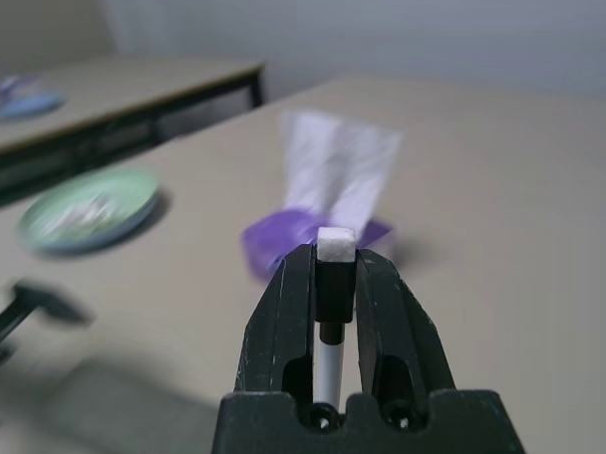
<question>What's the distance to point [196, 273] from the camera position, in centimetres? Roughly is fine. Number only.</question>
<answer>44</answer>
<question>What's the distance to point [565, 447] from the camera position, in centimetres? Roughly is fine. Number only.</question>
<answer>25</answer>
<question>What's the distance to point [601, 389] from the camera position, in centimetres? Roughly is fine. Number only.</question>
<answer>28</answer>
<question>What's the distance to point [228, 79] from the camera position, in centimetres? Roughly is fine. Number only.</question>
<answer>134</answer>
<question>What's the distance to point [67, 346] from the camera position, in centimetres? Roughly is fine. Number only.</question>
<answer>36</answer>
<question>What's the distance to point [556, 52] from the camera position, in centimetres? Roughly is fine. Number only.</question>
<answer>107</answer>
